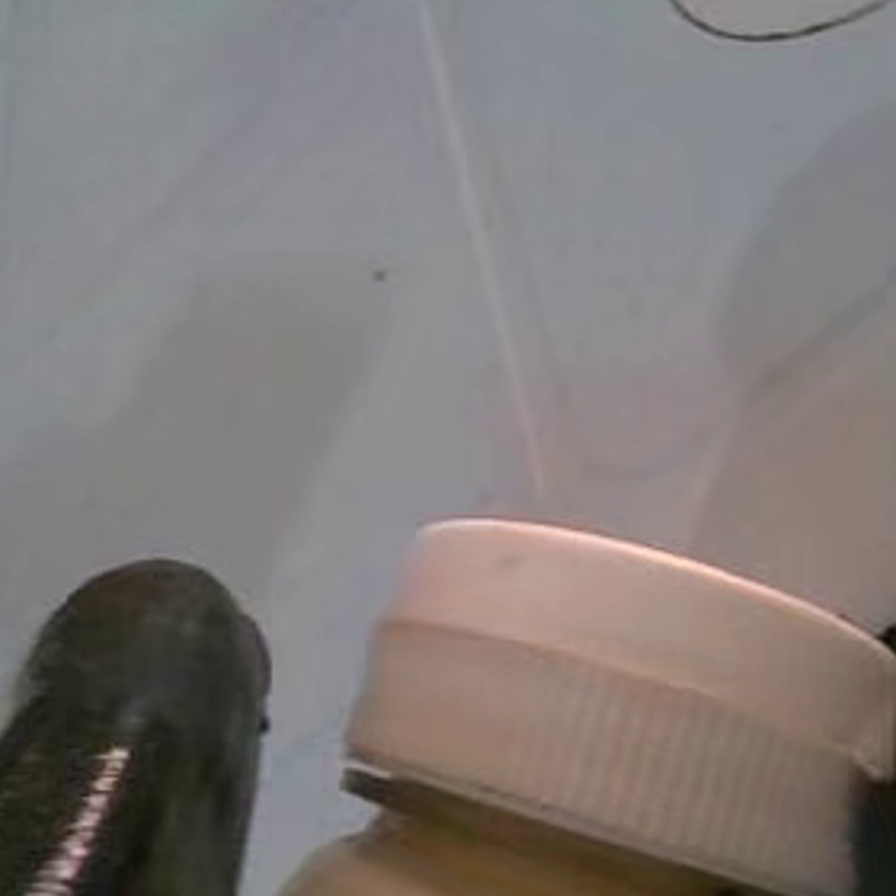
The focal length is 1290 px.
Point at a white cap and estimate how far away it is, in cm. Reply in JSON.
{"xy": [625, 696], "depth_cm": 8.3}
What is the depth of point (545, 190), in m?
0.150
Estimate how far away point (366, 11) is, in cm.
19.3
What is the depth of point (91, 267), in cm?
23.1
